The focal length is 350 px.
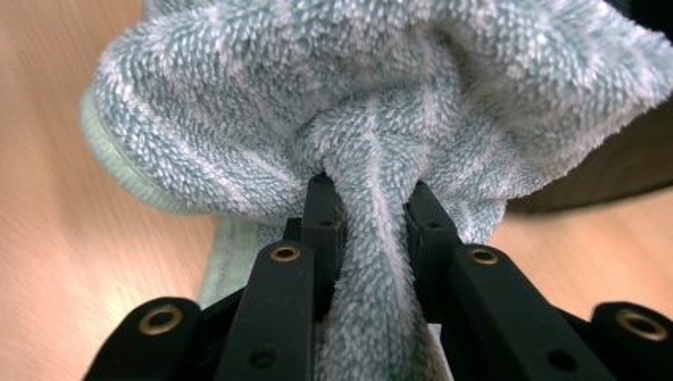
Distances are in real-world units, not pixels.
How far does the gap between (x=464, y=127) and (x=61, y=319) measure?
0.469ft

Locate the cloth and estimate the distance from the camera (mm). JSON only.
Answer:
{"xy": [381, 102], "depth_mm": 96}

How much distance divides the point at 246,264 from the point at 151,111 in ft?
0.17

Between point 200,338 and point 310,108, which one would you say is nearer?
point 200,338

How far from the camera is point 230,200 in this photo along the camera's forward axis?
0.317 feet

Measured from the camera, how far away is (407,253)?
0.08 meters

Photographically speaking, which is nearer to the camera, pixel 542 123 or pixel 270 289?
pixel 270 289

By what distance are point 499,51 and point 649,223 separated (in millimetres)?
170

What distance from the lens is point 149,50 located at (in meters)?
0.08

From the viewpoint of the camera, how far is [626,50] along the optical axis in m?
0.08

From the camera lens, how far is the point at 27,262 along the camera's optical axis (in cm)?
11.9

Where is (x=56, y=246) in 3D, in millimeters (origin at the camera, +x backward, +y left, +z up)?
(-122, 100, -20)

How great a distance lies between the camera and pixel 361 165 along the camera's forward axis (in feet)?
0.31

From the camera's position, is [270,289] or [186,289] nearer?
[270,289]

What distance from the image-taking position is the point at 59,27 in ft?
0.53

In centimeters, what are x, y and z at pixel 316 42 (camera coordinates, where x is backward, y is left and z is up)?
(-7.9, 0.4, 3.4)

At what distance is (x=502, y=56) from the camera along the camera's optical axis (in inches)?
3.15

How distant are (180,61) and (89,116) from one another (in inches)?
1.15
